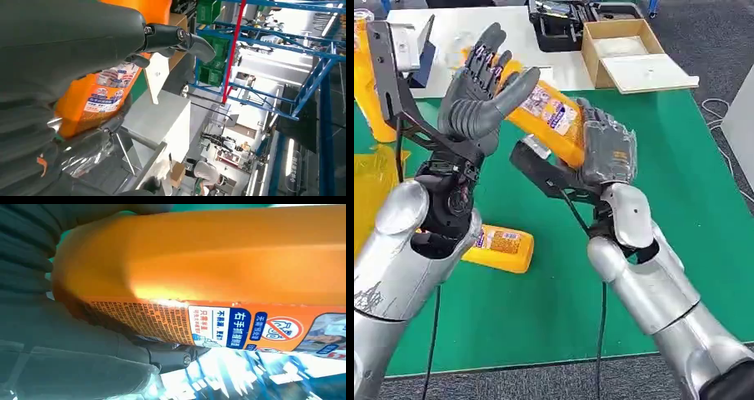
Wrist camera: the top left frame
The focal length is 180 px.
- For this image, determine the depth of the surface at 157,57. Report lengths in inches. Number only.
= 28.1
